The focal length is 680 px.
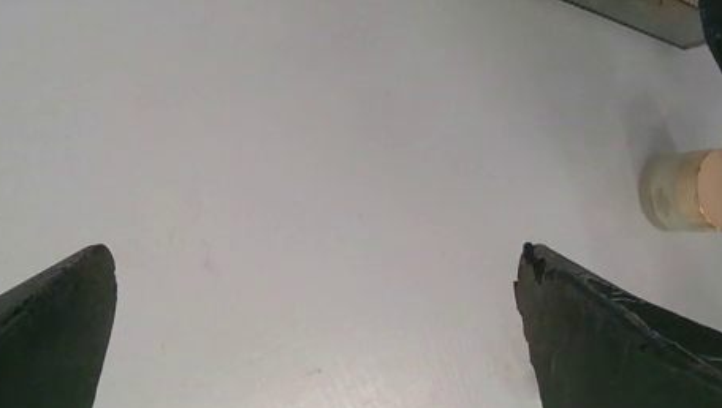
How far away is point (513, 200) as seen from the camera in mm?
441

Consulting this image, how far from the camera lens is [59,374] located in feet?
0.376

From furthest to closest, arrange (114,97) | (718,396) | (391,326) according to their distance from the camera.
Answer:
(391,326)
(114,97)
(718,396)

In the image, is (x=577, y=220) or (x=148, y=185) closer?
(x=148, y=185)

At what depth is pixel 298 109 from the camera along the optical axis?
0.375 meters

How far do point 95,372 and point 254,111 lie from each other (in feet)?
0.802

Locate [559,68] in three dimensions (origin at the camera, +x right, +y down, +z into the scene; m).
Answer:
(0.133, -0.091, 0.462)

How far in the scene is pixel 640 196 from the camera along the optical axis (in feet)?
1.612

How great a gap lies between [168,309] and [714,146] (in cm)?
42.3

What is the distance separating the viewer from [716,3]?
236mm

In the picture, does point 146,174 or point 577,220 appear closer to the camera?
point 146,174

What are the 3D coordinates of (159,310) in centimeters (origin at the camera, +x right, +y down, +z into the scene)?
(-10.2, 5.3, 33.8)

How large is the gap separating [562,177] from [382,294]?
154 millimetres

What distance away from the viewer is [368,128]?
0.395 metres

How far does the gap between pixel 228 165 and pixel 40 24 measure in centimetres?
11.5

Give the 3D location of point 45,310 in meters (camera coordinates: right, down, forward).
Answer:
(-0.052, 0.017, 0.109)

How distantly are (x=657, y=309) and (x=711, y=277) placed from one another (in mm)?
468

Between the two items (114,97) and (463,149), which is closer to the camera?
(114,97)

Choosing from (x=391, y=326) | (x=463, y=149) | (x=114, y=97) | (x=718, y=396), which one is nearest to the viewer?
(x=718, y=396)

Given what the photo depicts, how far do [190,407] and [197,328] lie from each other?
0.040 meters

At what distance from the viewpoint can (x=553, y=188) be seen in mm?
456

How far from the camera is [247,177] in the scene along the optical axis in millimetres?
361

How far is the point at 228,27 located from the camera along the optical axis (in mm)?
358
